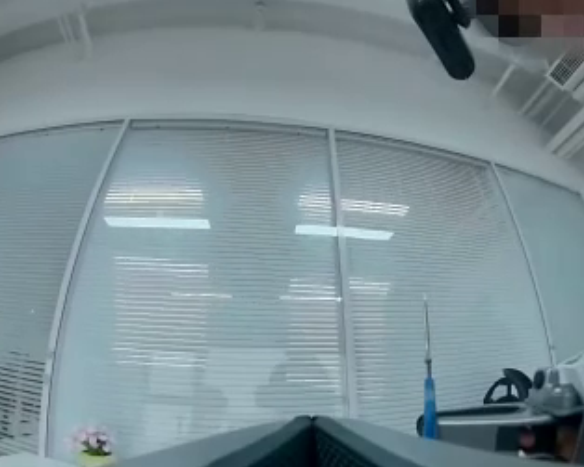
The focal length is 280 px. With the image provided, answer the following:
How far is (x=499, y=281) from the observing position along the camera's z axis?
1.12 metres

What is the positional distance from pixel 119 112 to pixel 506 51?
2708 mm

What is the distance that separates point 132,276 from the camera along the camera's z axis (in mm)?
969

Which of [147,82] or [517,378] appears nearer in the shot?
[517,378]

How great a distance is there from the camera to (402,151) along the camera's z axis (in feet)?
4.74

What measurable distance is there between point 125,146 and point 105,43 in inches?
50.55

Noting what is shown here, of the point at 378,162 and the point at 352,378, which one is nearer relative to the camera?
the point at 352,378

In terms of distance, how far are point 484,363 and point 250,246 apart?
3.509 feet

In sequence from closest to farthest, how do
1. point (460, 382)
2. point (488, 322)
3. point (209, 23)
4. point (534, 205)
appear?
point (460, 382)
point (488, 322)
point (534, 205)
point (209, 23)

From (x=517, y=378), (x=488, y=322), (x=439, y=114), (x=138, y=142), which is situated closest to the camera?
(x=517, y=378)

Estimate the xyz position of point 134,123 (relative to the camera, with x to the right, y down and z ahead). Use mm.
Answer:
(-811, -586, 1341)

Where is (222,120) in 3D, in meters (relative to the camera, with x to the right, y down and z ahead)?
(-0.346, -0.570, 1.361)

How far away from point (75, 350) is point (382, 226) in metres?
1.31

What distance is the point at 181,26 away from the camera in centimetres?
190.1

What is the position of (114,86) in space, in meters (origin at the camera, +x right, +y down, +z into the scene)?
(-1.064, -0.913, 1.483)

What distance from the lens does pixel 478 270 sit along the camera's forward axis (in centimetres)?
113.2

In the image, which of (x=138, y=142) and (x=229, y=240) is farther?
(x=138, y=142)

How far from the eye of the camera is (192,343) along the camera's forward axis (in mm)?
876

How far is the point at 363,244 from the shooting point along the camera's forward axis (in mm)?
1122

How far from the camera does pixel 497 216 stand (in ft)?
4.33

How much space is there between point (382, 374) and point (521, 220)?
1.26 metres

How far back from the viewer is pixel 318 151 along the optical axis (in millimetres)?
1361

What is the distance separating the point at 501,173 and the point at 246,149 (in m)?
1.53
